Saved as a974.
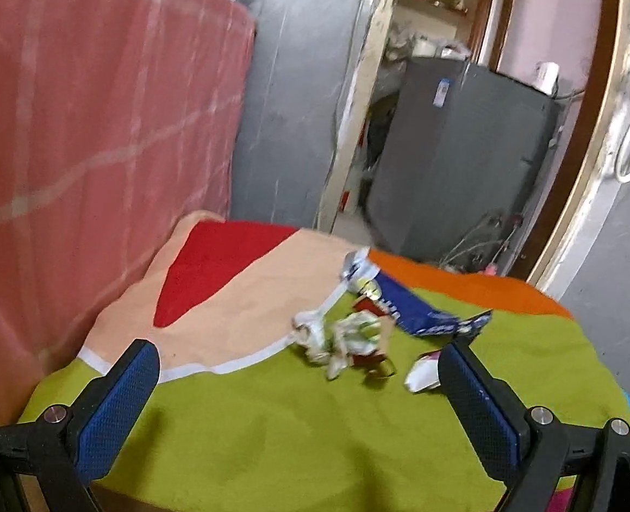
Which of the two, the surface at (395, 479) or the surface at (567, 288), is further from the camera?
the surface at (567, 288)
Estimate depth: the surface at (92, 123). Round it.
roughly 14 centimeters
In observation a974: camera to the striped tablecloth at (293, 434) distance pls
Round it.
roughly 15 centimeters
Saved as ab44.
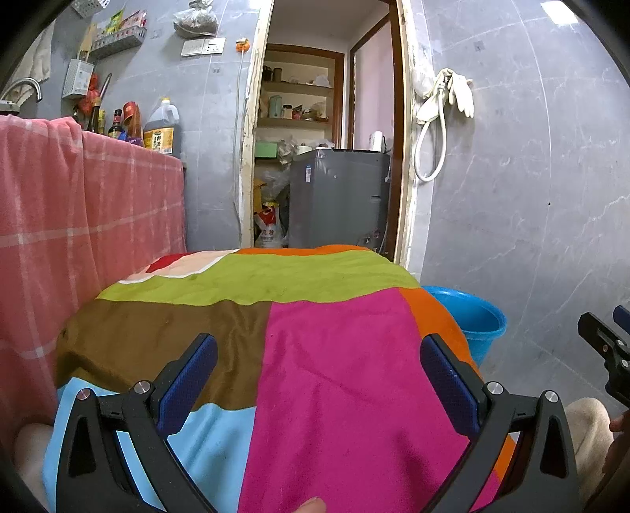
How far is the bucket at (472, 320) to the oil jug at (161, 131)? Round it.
roughly 109 centimeters
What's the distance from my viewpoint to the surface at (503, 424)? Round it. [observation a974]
roughly 7 centimeters
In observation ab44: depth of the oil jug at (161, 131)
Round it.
roughly 58 centimeters
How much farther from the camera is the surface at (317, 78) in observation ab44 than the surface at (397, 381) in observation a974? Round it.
156 centimeters
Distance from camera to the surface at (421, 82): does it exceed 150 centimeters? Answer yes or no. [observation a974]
no
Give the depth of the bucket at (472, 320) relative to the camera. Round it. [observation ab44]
roughly 52 centimeters
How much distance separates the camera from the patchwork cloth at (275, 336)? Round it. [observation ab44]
roughly 23 centimeters
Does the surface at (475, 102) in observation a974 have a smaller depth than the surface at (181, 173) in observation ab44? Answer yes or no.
no
